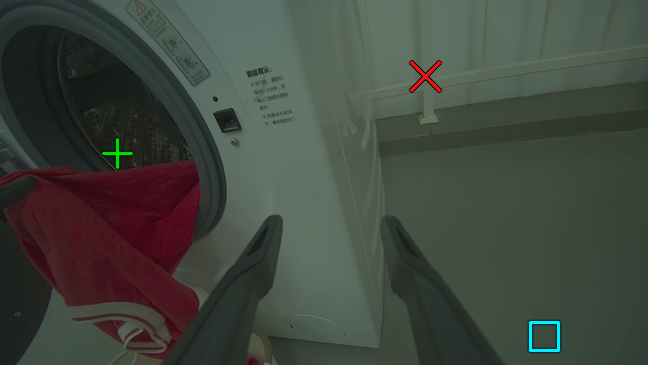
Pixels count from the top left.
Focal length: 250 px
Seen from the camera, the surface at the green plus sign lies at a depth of 46.4cm.
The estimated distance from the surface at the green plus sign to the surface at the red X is 90.8cm.
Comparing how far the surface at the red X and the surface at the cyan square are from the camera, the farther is the surface at the red X.
